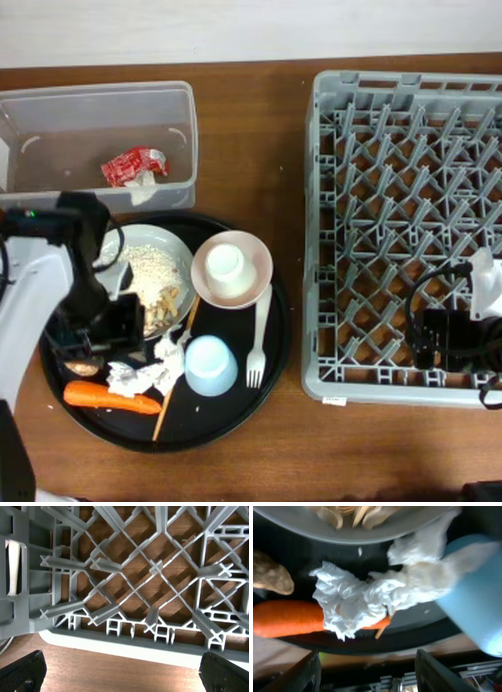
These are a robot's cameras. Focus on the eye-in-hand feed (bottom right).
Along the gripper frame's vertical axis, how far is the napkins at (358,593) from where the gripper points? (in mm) Up 8 mm.
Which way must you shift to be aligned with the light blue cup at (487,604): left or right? Right.
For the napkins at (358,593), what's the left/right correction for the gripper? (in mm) Left 10 mm.
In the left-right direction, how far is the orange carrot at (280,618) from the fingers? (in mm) Left 74 mm.
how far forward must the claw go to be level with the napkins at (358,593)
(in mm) 70 mm.
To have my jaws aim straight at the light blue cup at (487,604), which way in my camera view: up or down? Up.
